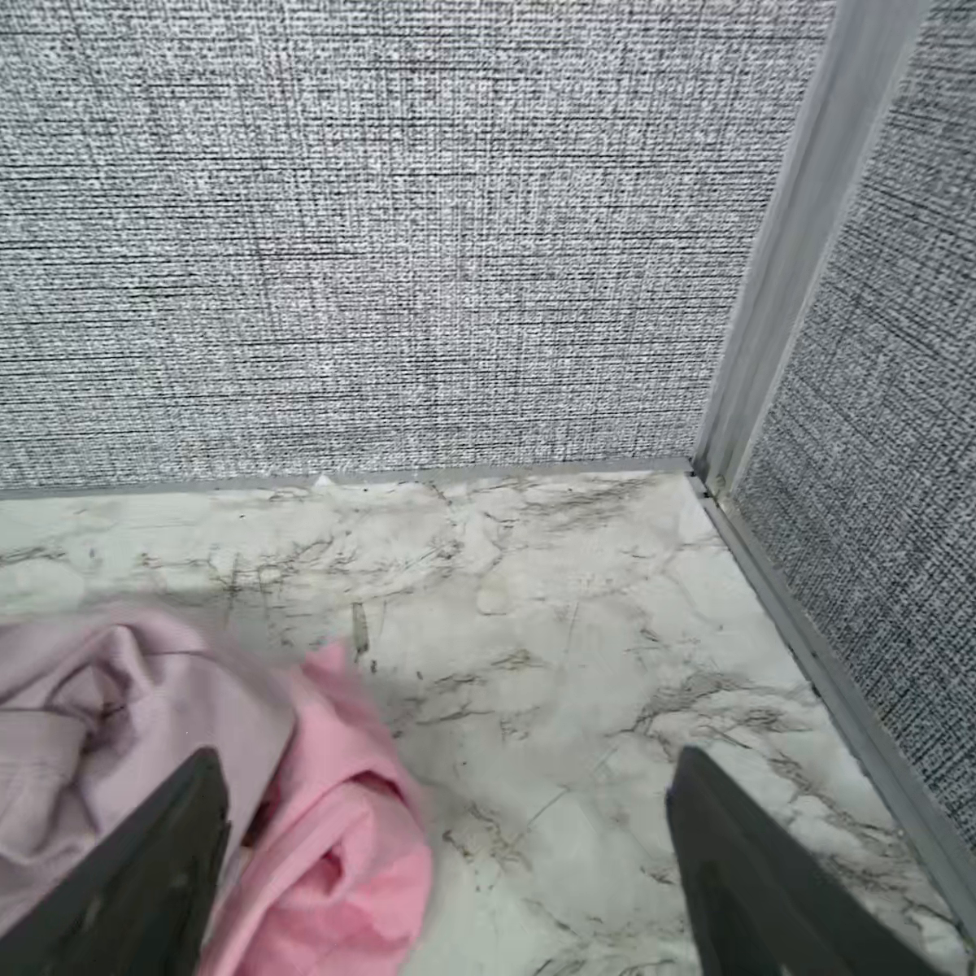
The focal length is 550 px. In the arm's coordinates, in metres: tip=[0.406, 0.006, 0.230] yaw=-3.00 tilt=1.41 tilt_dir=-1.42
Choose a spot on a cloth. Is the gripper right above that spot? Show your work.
Cloth: pixel (325, 903)
Where the gripper would land: below the picture
Gap right in the picture: about -0.053 m
Gap up in the picture: about 0.038 m
Picture right, in the arm's axes = (cos(yaw), sin(yaw)) = (cos(-3.00), sin(-3.00)) = (-0.990, -0.141)
Picture up, in the arm's axes = (-sin(yaw), cos(yaw)) = (0.141, -0.990)
Move = gap right * picture right + gap up * picture up = -0.053 * (-0.990, -0.141) + 0.038 * (0.141, -0.990) = (0.058, -0.030) m
Target = tip + move = (0.406, 0.006) + (0.058, -0.030) = (0.464, -0.024) m
Length of the move = sqrt(0.058^2 + (-0.030)^2) = 0.065 m
Lined up (within 0.02 m)? 0.065 >= 0.02, so no
